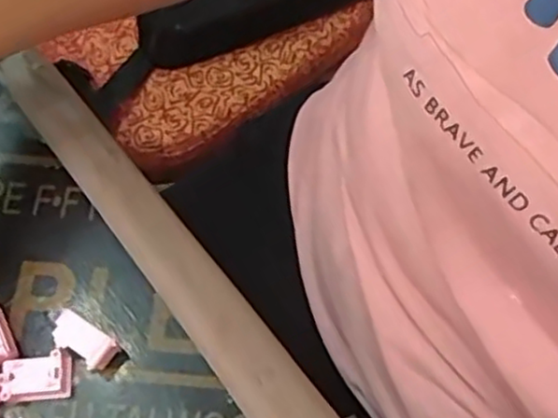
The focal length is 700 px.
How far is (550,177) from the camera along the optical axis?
20.1cm

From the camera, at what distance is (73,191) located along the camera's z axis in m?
0.34

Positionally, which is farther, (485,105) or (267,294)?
(267,294)

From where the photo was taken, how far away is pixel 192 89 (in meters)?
0.68

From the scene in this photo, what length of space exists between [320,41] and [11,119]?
418 millimetres

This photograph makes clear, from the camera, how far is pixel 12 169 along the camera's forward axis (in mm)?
343

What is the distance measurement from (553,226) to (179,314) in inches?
6.57

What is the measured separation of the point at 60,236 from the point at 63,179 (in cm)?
3.0

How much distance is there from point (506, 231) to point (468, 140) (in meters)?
0.03

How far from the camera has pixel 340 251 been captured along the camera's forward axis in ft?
1.25

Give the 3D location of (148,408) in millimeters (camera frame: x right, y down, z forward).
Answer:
(-56, 86, 302)

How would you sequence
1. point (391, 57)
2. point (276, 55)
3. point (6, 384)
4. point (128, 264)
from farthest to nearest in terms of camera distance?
point (276, 55) > point (128, 264) > point (6, 384) > point (391, 57)

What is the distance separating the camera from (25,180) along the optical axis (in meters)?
0.34

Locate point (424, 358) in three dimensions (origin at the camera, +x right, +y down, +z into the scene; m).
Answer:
(0.070, 0.072, 0.336)

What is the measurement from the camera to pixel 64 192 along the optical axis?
340 mm

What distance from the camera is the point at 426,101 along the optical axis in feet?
0.73

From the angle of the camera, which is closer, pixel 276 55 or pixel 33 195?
pixel 33 195

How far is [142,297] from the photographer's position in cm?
31.6

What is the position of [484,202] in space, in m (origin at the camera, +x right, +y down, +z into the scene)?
(0.066, -0.002, 0.226)

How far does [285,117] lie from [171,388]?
0.45m

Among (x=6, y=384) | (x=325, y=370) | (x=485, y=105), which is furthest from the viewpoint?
(x=325, y=370)

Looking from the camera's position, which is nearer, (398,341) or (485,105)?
(485,105)

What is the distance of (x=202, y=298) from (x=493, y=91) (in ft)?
0.53
